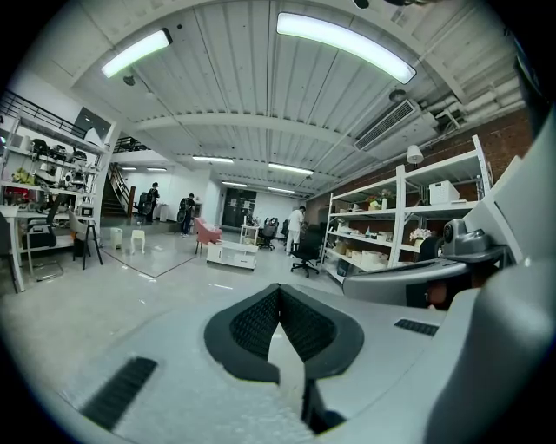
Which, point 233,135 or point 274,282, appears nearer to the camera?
point 274,282

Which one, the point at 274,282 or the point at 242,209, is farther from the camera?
the point at 242,209

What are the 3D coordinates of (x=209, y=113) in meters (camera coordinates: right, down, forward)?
(-1.301, -2.036, 1.927)

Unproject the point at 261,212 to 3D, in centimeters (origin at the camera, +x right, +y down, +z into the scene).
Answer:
(-70.5, -33.0, 566.0)

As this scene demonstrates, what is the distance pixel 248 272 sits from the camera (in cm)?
246.5

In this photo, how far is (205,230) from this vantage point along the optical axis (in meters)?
2.843

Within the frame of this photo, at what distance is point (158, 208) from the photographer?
4603mm

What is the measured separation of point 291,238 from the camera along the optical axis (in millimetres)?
4095

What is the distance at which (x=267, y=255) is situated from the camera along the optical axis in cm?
398.0

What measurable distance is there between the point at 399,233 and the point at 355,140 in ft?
6.547

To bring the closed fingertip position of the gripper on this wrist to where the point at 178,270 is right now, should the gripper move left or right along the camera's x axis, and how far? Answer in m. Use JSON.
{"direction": "left", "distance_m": 1.698}

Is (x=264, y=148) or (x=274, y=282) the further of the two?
(x=264, y=148)

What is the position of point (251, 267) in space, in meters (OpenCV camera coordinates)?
(-0.532, 0.962, 2.509)

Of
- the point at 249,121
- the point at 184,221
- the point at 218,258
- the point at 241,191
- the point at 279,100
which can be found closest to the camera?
the point at 279,100

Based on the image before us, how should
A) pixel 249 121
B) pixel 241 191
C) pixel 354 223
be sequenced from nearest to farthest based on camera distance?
1. pixel 249 121
2. pixel 354 223
3. pixel 241 191

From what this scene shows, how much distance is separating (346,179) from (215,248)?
157.95 inches

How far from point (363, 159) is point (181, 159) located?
5.751 meters

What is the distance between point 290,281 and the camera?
7.778 ft

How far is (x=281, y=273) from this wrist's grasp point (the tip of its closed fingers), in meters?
2.813

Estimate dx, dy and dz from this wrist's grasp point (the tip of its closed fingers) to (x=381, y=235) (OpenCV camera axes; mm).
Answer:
(1540, 185, 1551)

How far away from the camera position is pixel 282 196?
5.660m

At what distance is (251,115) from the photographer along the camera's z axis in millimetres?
1987

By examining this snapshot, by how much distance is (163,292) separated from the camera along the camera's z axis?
118.2cm

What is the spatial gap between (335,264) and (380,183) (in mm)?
2012

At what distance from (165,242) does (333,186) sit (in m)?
5.746

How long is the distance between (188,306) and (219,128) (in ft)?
10.829

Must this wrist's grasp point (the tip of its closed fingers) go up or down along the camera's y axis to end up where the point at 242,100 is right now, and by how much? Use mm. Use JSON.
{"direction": "up", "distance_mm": 2021}
